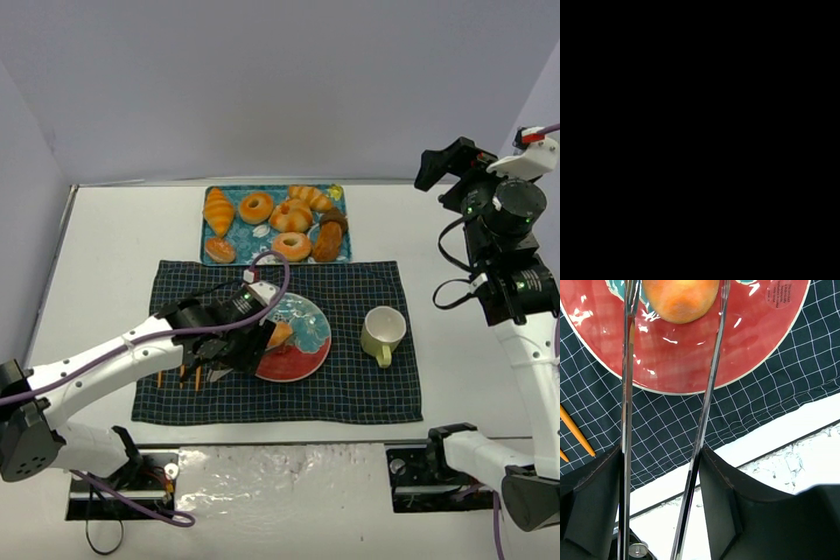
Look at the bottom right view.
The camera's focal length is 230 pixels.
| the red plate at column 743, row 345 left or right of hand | Right. |
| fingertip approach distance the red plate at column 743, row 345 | 12 cm. |
